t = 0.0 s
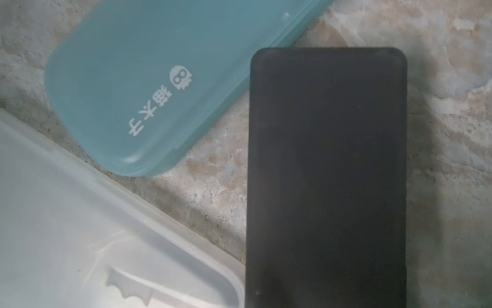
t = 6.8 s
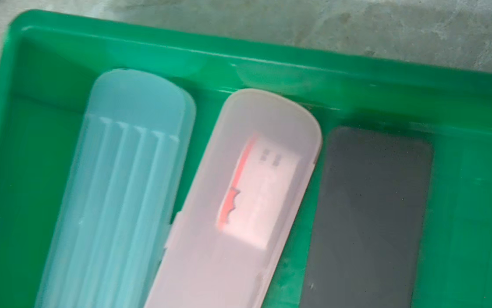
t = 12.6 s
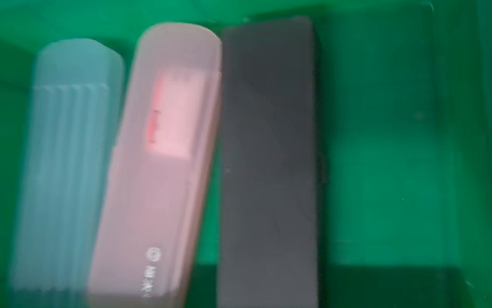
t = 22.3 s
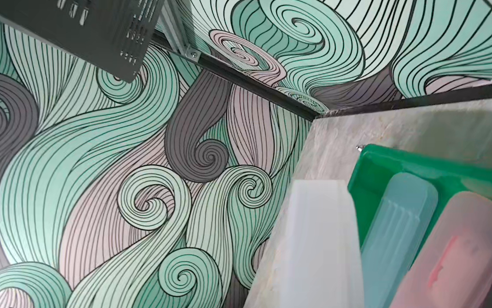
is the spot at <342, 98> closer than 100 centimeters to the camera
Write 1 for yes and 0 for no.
1
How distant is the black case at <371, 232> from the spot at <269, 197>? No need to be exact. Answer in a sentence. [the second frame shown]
From the spot at <269, 197> to the black case at <371, 232> it is 7 centimeters.
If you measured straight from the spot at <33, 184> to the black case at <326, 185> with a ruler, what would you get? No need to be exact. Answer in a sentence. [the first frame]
Measured point to point, the spot at <33, 184> and the black case at <326, 185> are 15 centimeters apart.
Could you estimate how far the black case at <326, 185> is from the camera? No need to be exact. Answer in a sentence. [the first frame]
Along the camera's viewing axis, the black case at <326, 185> is 12 centimeters out.
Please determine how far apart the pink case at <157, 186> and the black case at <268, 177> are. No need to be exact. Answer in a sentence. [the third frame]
The black case at <268, 177> lies at a distance from the pink case at <157, 186> of about 9 centimeters.
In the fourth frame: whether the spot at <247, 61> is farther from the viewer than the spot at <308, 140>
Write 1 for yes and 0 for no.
0
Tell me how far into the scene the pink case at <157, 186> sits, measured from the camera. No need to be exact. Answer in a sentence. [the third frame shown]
From the lens, the pink case at <157, 186> is about 24 centimeters away.
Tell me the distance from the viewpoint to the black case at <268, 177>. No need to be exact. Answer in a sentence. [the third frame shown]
Along the camera's viewing axis, the black case at <268, 177> is 19 centimeters out.
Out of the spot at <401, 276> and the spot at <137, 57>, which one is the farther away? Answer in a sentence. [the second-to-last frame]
Ranking the spot at <401, 276> and the spot at <137, 57> by depth, the farther comes out as the spot at <137, 57>.
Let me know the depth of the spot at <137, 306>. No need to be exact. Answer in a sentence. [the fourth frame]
The camera is separated from the spot at <137, 306> by 86 centimeters.
